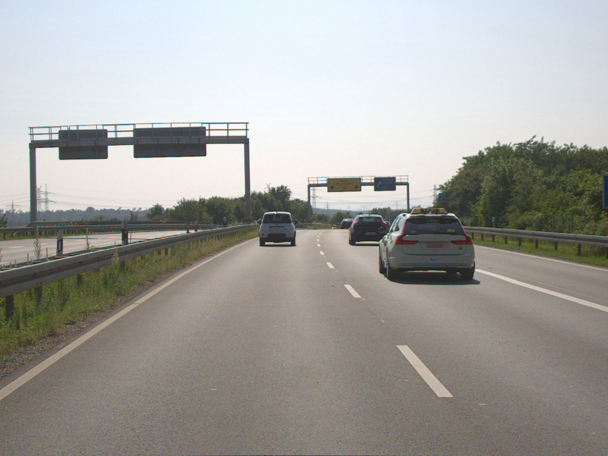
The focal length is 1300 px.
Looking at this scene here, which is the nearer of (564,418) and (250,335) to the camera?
(564,418)

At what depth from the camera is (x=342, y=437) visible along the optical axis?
28.5ft

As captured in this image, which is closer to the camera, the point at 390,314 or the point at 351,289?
the point at 390,314

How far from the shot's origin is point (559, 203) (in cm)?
6155

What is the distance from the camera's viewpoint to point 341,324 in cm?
1711

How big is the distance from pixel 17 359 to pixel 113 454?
17.2ft

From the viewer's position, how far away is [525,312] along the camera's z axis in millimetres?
19077

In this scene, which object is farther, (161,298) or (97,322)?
(161,298)

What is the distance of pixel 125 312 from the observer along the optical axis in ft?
61.9

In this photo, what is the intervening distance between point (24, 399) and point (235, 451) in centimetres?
279

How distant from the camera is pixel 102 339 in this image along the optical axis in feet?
48.7

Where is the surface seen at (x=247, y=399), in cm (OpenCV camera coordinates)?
(-45, 137, 1048)

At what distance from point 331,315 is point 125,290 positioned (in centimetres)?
561

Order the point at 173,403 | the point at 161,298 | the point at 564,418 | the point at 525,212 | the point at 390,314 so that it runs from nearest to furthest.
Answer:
the point at 564,418
the point at 173,403
the point at 390,314
the point at 161,298
the point at 525,212

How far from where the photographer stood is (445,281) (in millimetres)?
27178

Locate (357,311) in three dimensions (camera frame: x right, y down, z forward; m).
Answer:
(0.79, 1.22, 19.23)

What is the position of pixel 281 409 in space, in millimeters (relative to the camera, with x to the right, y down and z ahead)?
(-175, 1367, 9857)

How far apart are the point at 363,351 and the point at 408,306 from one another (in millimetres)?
6417

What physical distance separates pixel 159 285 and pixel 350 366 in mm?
13391

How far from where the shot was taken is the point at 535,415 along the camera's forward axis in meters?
9.72

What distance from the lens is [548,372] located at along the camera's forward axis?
12.2m

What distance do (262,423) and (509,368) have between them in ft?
13.2

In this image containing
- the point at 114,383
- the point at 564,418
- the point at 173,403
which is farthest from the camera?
the point at 114,383
